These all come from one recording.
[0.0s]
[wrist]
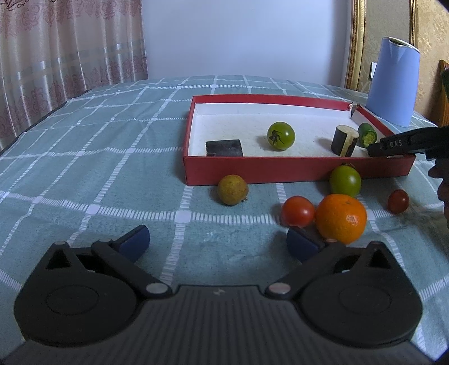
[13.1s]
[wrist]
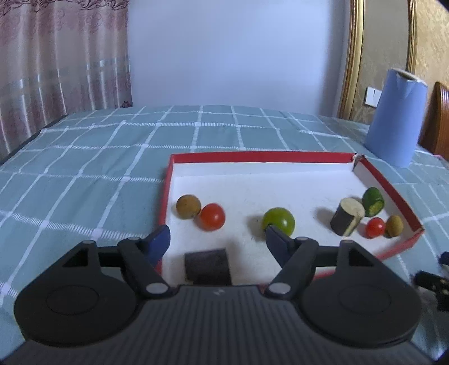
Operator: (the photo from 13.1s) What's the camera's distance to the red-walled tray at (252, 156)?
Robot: Looks like 28.9 centimetres.
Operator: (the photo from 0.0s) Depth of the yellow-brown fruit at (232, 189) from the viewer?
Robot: Roughly 16.8 centimetres from the viewpoint.
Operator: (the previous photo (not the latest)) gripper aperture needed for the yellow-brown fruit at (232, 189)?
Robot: Maybe 2.6 centimetres.
